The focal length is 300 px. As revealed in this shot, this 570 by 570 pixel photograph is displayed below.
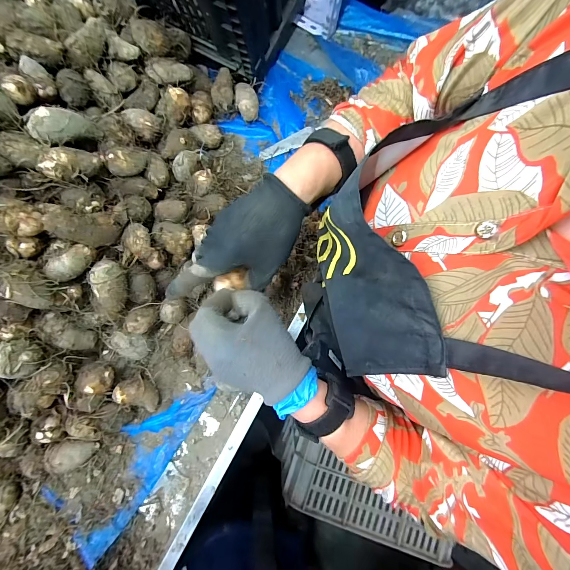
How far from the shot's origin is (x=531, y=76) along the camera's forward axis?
17.4 cm

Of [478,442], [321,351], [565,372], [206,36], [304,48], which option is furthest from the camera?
[304,48]

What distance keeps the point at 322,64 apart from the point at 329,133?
0.375m

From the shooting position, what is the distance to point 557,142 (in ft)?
0.534

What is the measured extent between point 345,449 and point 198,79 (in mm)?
606

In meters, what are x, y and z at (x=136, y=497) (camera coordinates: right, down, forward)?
(-0.229, 0.327, 0.461)

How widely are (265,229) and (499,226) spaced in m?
0.179

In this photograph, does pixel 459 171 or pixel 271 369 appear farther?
pixel 271 369

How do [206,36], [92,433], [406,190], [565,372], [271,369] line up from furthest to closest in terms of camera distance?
[206,36], [92,433], [271,369], [406,190], [565,372]

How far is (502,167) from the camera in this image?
0.186 m

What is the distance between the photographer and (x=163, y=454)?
47.2 cm

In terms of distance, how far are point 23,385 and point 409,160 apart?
536 millimetres

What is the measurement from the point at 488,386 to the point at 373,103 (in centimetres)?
27.8

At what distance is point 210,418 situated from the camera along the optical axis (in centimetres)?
48.1

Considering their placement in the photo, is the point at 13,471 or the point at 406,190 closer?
the point at 406,190

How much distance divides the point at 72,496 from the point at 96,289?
33.6 centimetres

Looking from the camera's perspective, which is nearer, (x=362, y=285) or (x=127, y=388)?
(x=362, y=285)

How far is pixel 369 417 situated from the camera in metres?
0.294

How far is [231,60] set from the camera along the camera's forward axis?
0.516m

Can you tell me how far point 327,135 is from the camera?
0.978ft

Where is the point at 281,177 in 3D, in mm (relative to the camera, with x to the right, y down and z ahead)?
(-4, -102, 285)

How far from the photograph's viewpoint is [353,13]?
57.4 cm

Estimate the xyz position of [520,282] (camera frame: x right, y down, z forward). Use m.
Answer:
(0.132, -0.001, 0.168)
